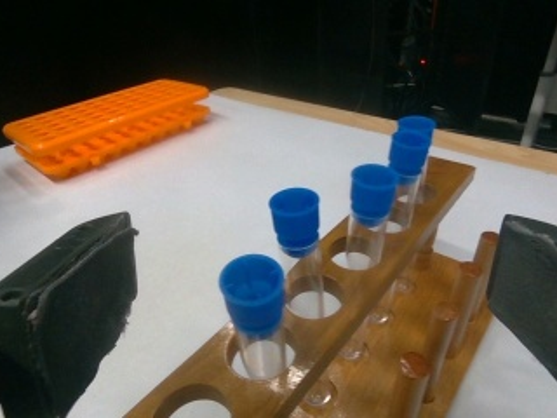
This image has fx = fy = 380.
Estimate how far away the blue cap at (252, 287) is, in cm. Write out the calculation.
Actual size ≈ 2.1 cm
Edges: (252, 255), (252, 335)
Size in the image = 335 − 255 = 80 px
Distance from the camera = focal length × actual size ÷ size in the image = 380 × 2.1 ÷ 80 = 10.0 cm
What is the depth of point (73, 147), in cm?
43.5
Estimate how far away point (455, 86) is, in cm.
176.8
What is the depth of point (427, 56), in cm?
196.6
